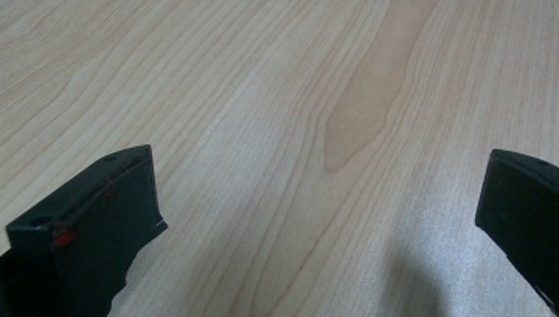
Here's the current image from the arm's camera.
> So how far away from us is the surface at (558, 296) in this picture? Round it.
Approx. 0.07m
> More than 0.067m between the camera and the surface at (503, 128)? (yes/no)
Yes
> Please tell me the depth of the surface at (280, 260) as seen from the camera. Round it.
Approx. 0.11m
> Distance of the surface at (25, 123) from the lens? Round it.
Approx. 0.15m
> Compute the depth of the surface at (34, 81) in camera coordinates. Round it.
Approx. 0.16m
> quick q: the surface at (180, 25) farther from cam than the surface at (345, 86)? (yes/no)
Yes
